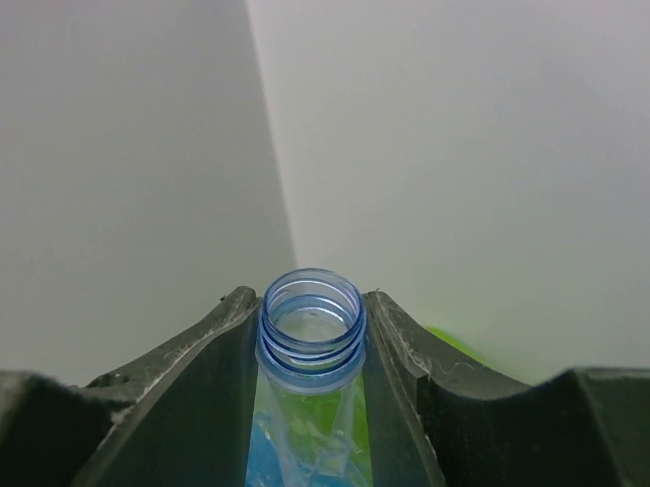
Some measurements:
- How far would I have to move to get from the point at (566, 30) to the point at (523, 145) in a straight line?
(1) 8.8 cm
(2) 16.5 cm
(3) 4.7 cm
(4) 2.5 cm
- (1)
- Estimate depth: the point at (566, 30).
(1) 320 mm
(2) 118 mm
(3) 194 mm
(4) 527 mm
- (1)
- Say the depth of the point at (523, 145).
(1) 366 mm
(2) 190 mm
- (1)
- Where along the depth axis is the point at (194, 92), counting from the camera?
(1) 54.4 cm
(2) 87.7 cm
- (1)
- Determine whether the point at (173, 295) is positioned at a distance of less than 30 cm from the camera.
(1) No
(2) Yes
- (1)
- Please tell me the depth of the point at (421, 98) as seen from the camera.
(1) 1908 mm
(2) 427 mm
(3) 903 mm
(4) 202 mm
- (2)
